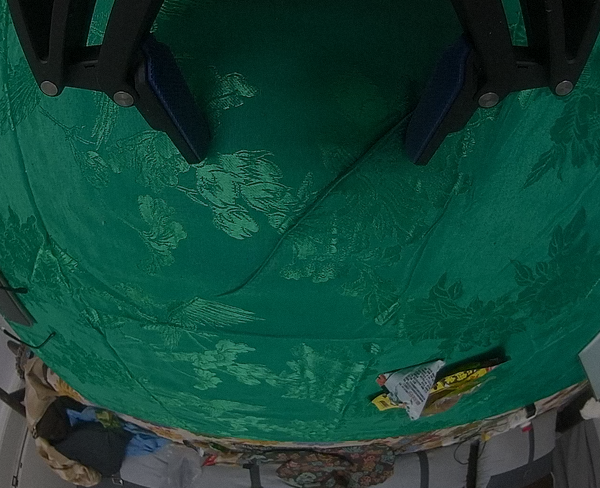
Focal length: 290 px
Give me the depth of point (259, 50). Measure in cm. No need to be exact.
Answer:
Roughly 9 cm.
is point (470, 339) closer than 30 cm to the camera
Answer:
yep
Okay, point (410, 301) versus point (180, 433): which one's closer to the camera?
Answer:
Point (410, 301) is nearer.
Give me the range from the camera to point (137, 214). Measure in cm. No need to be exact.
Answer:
I'd estimate 14 cm.
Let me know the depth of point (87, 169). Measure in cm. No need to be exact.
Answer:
About 12 cm.
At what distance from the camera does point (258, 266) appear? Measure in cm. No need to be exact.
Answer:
It's about 16 cm away.
